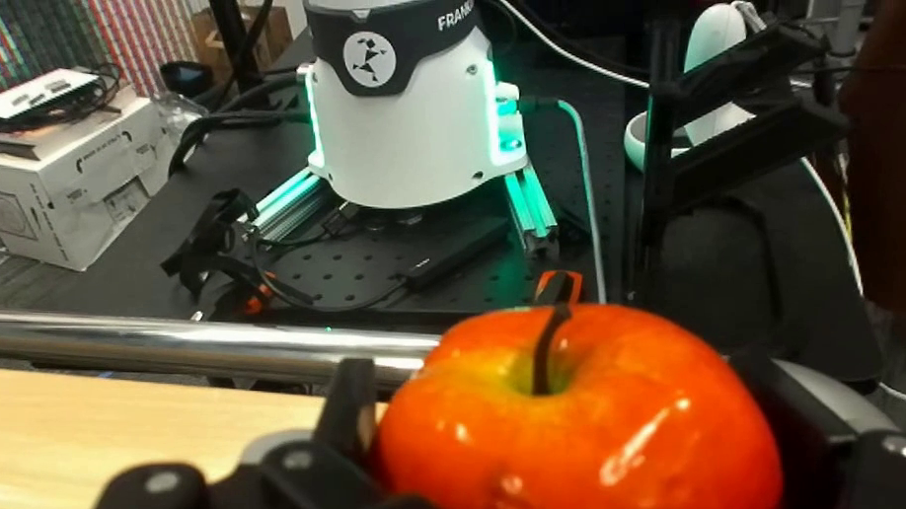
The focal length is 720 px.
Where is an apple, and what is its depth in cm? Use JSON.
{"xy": [584, 455], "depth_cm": 11.9}
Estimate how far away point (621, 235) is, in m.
0.551
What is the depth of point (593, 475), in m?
0.117
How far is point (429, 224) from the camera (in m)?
0.608
